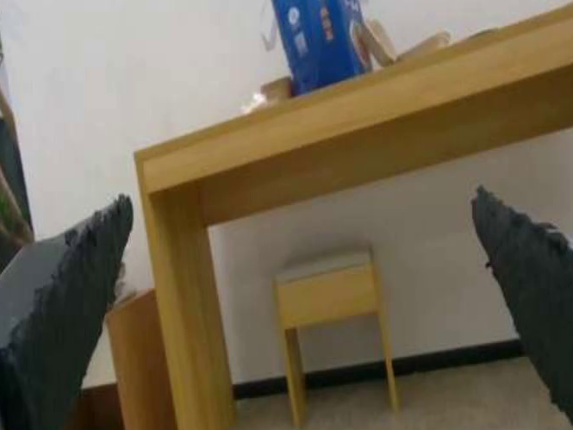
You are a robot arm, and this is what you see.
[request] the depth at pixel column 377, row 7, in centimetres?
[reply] About 150.2 centimetres.
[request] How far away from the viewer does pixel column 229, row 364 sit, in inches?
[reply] About 67.1 inches.
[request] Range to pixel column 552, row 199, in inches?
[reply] About 55.6 inches.
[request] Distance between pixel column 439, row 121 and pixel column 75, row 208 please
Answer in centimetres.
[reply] About 153.4 centimetres.
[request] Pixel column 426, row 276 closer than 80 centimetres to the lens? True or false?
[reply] False.
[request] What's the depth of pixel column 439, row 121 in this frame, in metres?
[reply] About 1.408 metres.
